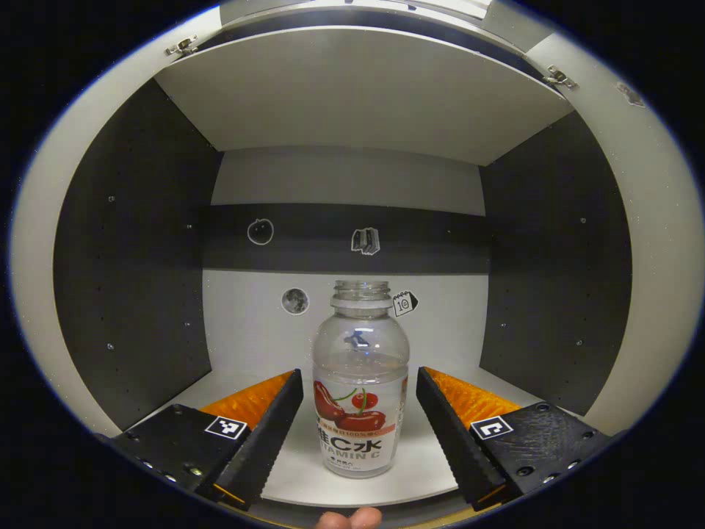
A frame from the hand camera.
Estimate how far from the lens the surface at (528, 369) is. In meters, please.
About 0.228 meters.
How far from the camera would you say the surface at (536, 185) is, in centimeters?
About 23.2 centimeters.
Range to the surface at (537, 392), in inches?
About 7.7 inches.
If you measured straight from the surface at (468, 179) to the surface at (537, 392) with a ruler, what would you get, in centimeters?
About 40.7 centimeters.
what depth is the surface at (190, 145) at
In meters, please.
About 0.222 meters.
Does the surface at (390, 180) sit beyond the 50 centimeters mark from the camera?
No.
